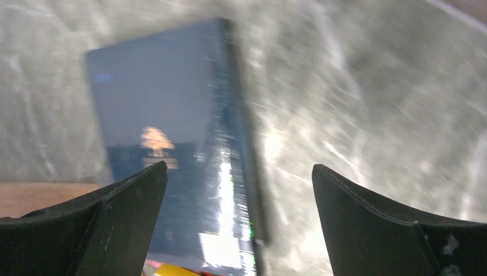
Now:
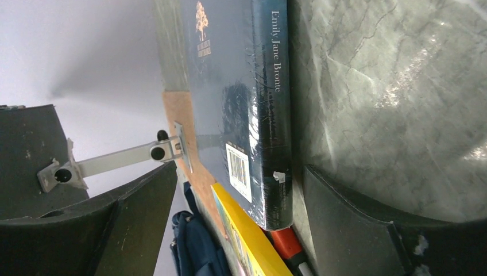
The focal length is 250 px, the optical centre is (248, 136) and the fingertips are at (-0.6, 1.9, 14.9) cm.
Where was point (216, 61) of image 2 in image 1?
[185, 176]
